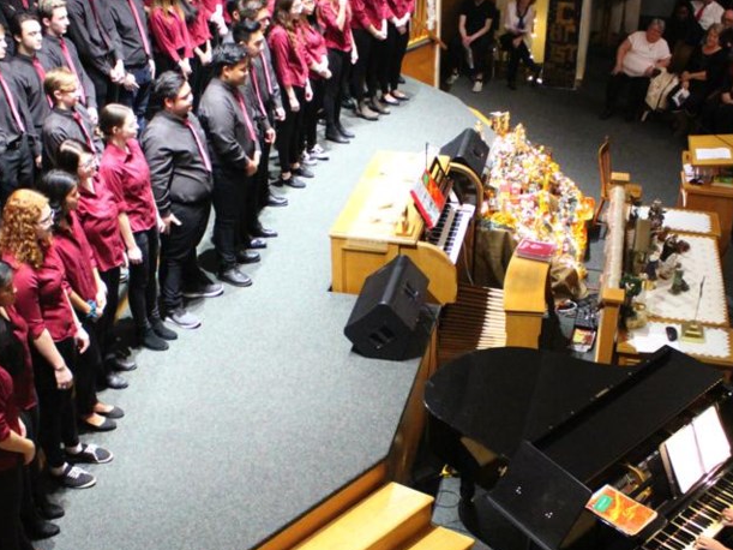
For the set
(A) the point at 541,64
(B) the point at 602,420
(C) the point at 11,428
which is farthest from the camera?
(A) the point at 541,64

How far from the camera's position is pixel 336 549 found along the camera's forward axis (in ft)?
15.2

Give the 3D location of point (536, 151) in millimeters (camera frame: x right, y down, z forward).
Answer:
(1283, -928, 7847)

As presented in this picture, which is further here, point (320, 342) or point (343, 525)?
point (320, 342)

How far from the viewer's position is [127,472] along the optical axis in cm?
473

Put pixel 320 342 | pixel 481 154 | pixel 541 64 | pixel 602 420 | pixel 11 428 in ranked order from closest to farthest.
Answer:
pixel 11 428 < pixel 602 420 < pixel 320 342 < pixel 481 154 < pixel 541 64

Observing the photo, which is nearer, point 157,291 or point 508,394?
point 508,394

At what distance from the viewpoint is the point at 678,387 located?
16.0 feet

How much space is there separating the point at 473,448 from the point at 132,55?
356cm

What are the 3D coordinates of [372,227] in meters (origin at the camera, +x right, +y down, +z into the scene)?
(0.03, -0.28, 6.11)

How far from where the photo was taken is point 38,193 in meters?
4.21

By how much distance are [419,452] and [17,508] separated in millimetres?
2475

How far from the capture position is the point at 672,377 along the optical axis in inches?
195

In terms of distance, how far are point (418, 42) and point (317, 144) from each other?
10.6 feet

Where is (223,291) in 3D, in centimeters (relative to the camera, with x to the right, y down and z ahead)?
(-84, 10, 612)

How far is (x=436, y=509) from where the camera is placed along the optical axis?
5.46m

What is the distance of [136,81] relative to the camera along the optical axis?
6.89 meters

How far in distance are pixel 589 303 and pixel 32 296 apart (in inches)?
162

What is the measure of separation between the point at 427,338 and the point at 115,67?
2.68 meters

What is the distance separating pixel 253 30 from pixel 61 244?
7.55ft

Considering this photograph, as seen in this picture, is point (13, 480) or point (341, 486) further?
point (341, 486)

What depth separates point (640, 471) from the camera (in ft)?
15.0

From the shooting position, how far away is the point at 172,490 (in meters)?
4.65
